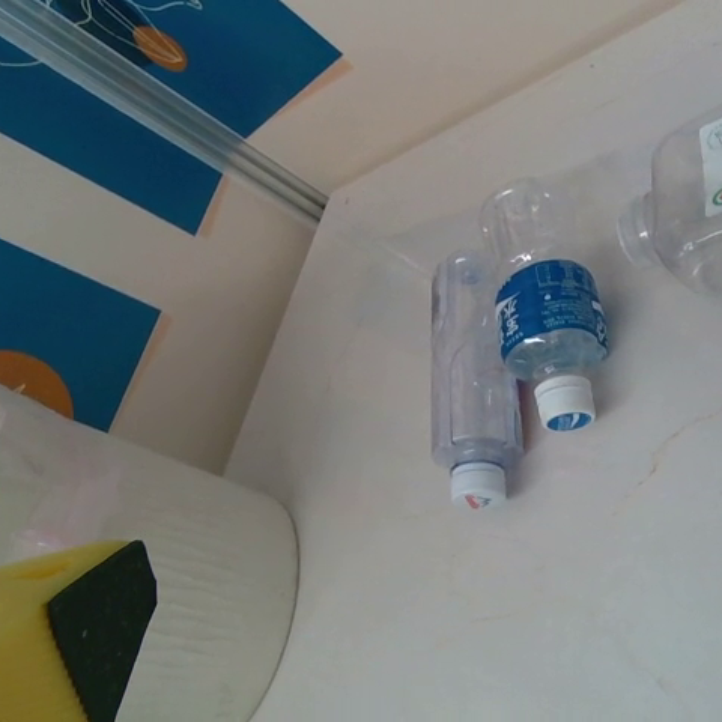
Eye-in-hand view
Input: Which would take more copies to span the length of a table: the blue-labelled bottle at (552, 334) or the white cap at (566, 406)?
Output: The white cap
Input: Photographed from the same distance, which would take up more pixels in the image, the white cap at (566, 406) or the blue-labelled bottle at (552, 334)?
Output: The blue-labelled bottle
